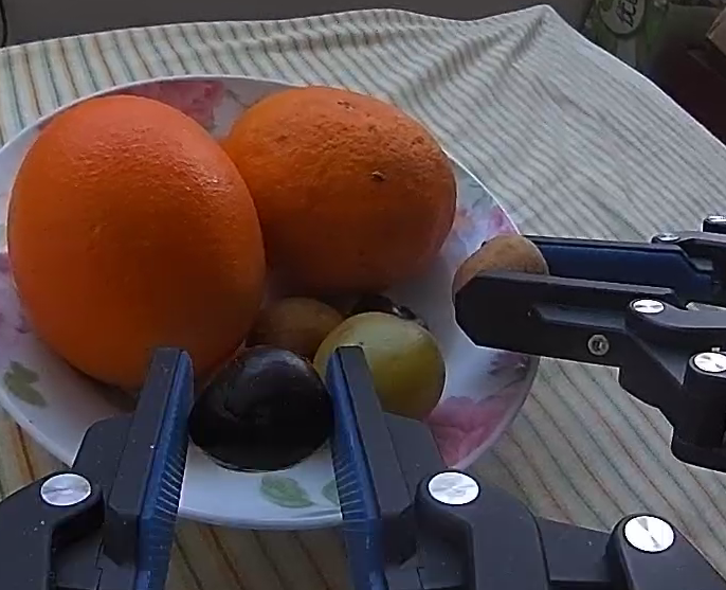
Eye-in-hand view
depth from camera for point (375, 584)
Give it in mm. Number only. 74
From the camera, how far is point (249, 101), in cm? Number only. 24.1
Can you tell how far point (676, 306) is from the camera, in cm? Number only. 13.2
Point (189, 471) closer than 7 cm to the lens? No
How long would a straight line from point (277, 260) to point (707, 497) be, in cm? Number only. 16.9
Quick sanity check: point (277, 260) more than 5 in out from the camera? Yes
